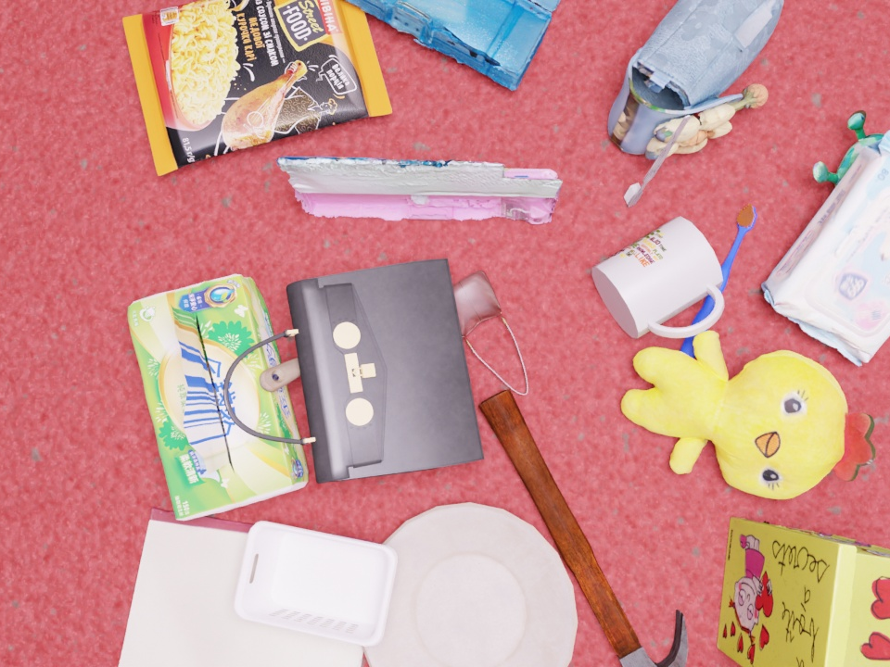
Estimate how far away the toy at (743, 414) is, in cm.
74.1
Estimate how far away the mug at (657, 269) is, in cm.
75.4
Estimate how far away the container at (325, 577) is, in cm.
71.7
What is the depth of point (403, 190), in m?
0.710
